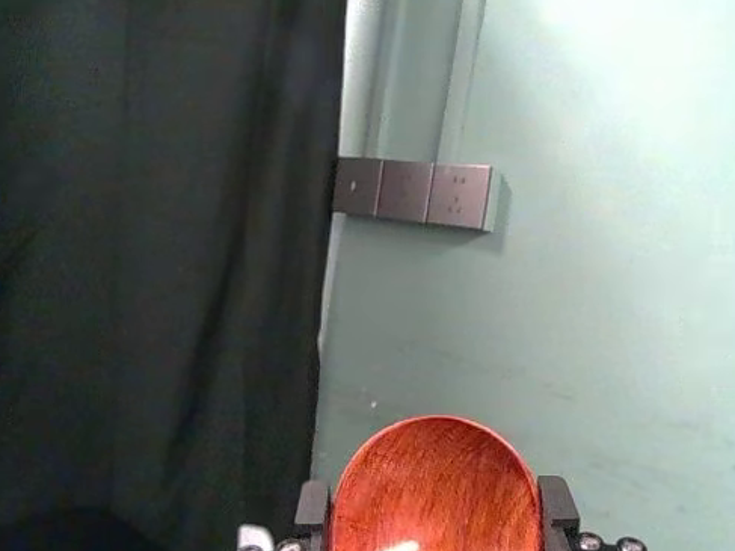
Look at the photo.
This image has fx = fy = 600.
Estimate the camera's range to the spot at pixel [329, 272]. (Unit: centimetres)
~98.0 cm
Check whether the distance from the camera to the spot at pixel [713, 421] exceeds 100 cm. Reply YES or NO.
NO
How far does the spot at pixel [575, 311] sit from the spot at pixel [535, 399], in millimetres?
~130 mm
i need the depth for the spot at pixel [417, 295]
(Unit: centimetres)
~89.1 cm
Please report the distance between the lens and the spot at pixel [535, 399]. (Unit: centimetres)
~78.2 cm
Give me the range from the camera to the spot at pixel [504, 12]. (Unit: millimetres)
~811 mm
